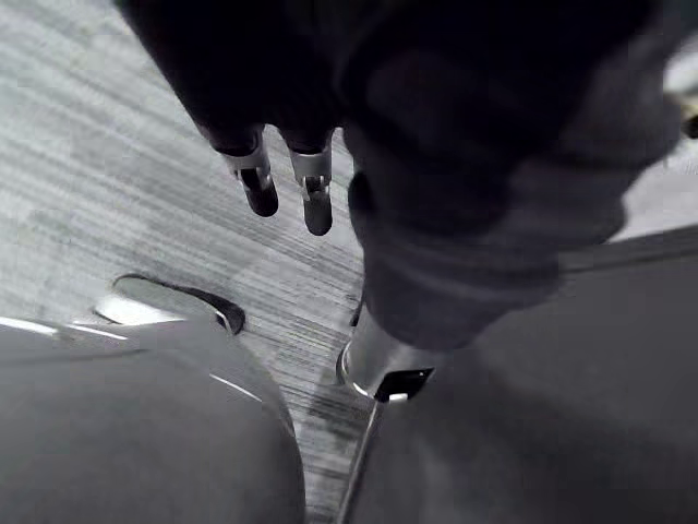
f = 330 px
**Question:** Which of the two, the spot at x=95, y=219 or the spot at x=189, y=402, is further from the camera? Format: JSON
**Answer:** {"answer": "spot at x=95, y=219"}

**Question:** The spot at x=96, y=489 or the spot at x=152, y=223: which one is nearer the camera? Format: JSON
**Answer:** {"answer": "spot at x=96, y=489"}

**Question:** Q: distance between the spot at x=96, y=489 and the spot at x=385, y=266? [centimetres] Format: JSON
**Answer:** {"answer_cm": 8.5}

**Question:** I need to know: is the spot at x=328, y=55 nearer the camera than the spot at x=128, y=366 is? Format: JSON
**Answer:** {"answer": true}

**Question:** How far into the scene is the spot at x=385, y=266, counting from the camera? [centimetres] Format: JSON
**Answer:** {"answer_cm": 8.7}

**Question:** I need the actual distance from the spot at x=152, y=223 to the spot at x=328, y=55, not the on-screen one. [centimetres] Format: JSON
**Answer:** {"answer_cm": 57.3}

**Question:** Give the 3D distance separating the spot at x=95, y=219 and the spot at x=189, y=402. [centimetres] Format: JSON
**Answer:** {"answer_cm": 56.7}

